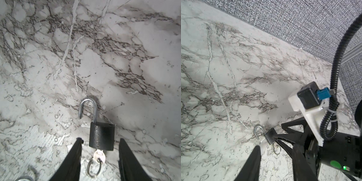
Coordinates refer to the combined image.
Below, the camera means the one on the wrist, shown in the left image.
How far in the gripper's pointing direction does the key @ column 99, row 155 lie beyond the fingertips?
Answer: 2.0 cm
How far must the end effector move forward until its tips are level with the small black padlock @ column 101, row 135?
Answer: 2.6 cm
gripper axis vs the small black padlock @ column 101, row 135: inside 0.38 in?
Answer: No
